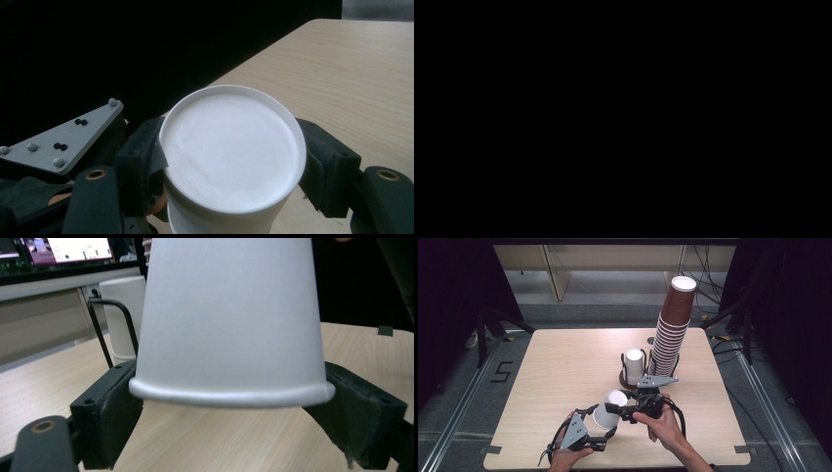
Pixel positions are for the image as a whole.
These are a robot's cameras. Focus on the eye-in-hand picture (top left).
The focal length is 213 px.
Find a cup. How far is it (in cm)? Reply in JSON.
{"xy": [230, 146], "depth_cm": 8.2}
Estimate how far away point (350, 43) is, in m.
0.43
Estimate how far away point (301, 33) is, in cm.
54.4
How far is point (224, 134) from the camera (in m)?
0.09
